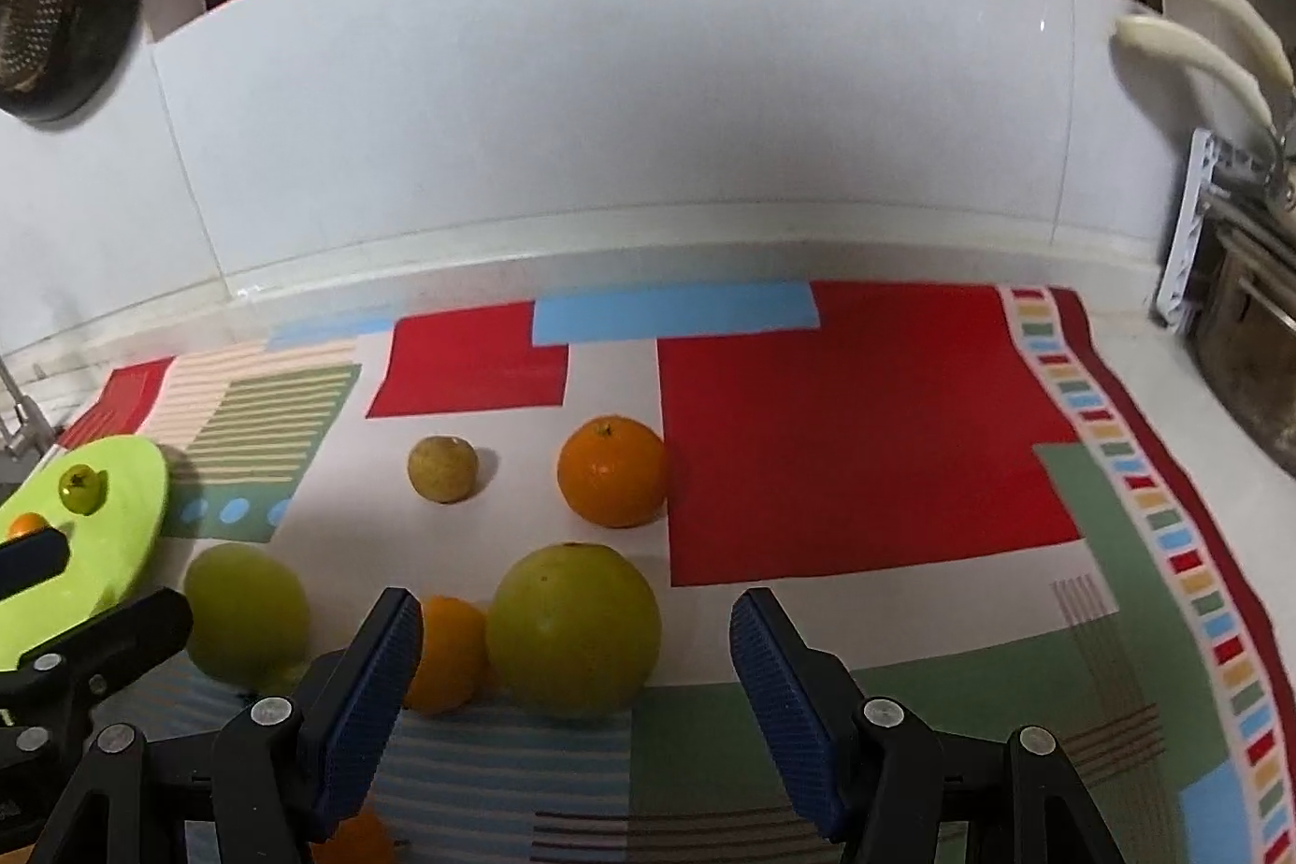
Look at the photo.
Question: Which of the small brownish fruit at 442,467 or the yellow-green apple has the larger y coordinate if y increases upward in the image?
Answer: the small brownish fruit

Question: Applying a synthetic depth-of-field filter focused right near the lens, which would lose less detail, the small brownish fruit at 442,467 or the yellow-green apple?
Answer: the yellow-green apple

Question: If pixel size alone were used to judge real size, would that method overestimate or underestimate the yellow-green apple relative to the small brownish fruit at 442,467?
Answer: overestimate

